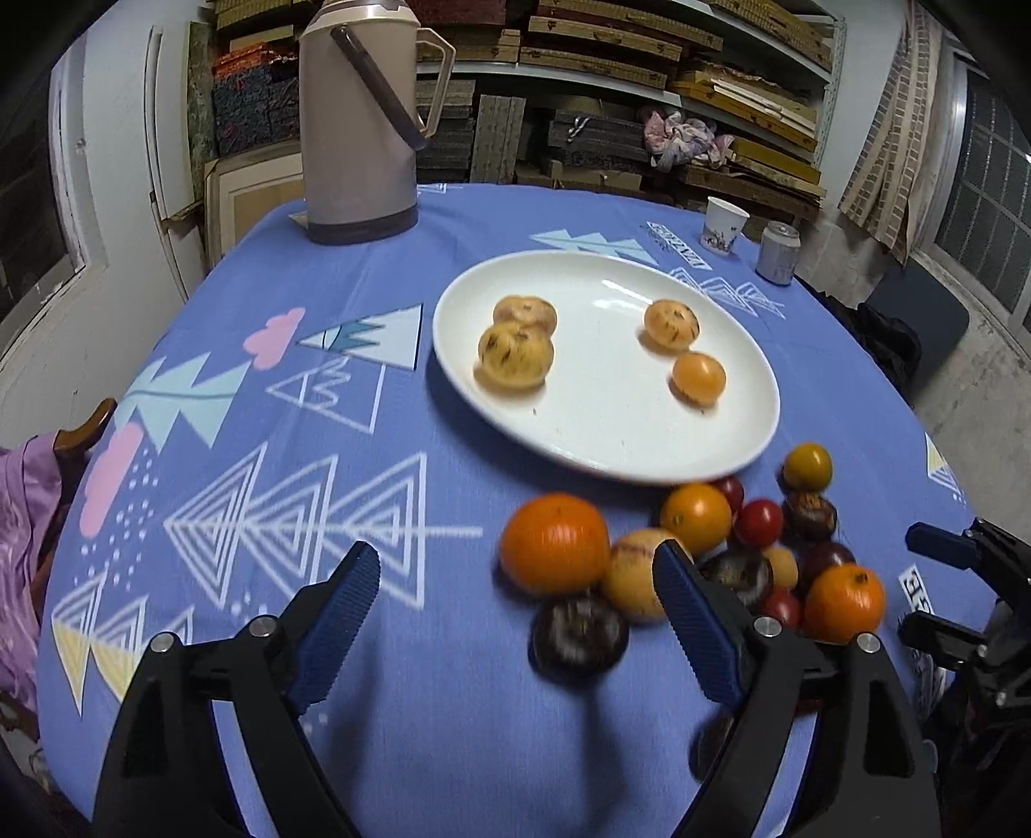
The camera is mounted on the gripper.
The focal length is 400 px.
**Question:** Sorting the orange at (556, 539) and the paper cup by pixel x in descending order, which comes first, the orange at (556, 539) or the paper cup?
**Answer:** The paper cup

**Question:** Is a rightward sweep from the image centre the one that risks meeting the paper cup?
**Answer:** Yes

**Question:** Which way, left or right, should the robot turn its wrist to bring the tan-yellow fruit at (671, 324) to the middle of the picture?
**Answer:** Right

**Question:** Suppose the image is cut down the middle and the two halves trade places. Would the tan-yellow fruit at (671, 324) then sit in the right-hand half?
**Answer:** No

